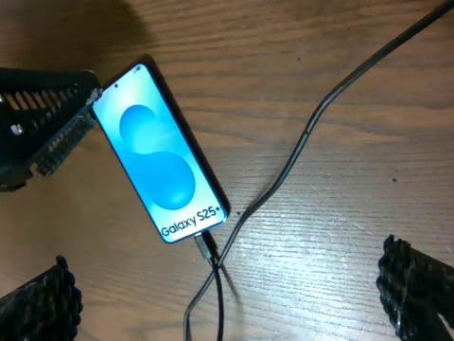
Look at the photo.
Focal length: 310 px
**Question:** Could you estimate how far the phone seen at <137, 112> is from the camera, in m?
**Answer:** 0.274 meters

